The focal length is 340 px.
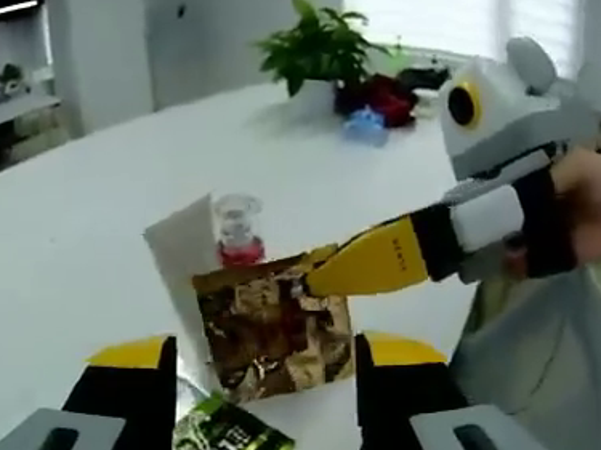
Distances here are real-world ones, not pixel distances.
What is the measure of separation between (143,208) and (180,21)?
9.874 feet

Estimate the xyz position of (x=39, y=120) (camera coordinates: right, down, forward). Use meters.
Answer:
(-2.572, -0.993, 2.512)

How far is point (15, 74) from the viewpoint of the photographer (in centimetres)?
328.7

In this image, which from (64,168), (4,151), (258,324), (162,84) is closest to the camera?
(258,324)

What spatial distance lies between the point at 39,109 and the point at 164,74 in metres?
1.709

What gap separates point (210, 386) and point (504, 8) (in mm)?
2374

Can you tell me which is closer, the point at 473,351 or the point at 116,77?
the point at 473,351

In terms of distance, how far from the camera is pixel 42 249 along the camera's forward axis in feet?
1.494

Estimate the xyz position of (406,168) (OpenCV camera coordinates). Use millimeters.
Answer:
(237, -119, 722)

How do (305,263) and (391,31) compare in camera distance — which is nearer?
(305,263)

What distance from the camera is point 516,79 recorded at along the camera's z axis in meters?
0.157

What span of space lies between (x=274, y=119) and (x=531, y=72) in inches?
37.07

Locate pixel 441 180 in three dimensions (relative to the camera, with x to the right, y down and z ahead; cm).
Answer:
(30.5, -8.9, 68.2)

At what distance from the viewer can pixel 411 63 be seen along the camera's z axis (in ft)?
4.665

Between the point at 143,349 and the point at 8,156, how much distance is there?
3399mm

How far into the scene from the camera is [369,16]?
2006mm

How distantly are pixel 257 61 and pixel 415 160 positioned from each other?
7.546 ft

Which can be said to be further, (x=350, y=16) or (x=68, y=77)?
(x=68, y=77)

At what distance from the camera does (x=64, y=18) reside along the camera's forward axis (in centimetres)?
177.3

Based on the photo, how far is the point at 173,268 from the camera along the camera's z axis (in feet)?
0.732

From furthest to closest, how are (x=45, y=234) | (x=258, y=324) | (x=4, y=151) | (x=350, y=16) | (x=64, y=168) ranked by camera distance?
(x=4, y=151), (x=350, y=16), (x=64, y=168), (x=45, y=234), (x=258, y=324)

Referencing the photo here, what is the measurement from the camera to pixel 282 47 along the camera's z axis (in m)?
0.962

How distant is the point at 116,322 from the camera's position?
13.98 inches
